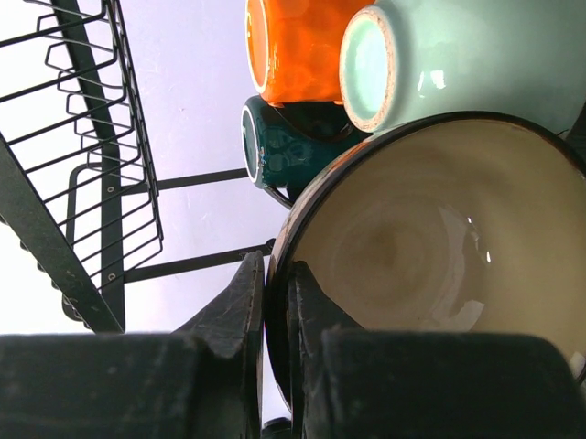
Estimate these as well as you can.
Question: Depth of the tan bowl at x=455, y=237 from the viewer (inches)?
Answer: 6.2 in

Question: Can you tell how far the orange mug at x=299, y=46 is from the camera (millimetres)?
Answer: 238 mm

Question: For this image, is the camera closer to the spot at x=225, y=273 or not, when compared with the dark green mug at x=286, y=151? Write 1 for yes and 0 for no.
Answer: 0

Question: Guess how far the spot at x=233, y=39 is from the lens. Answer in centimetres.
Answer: 65.5 cm

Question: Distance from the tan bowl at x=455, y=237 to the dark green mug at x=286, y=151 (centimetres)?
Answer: 19.4 cm

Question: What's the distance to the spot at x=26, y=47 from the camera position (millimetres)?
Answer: 575 mm

